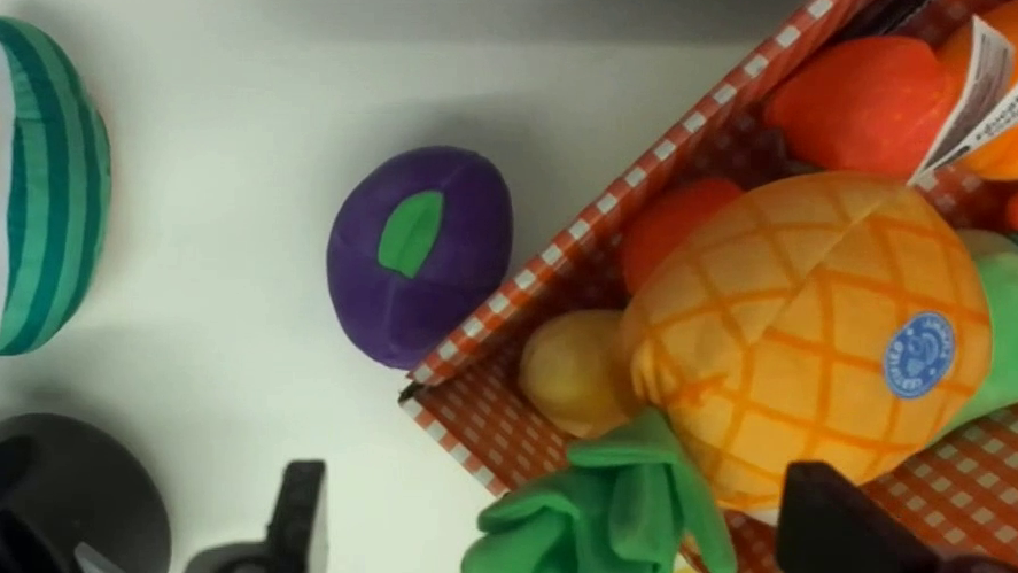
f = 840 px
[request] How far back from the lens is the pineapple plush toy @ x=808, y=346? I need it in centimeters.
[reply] Somewhere near 21.0 centimeters.
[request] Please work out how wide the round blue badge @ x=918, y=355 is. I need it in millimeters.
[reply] Probably around 23 millimeters.
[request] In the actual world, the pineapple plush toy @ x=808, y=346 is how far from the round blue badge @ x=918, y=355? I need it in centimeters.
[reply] My estimate is 2.8 centimeters.
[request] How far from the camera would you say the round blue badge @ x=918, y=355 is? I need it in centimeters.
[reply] 21.1 centimeters.
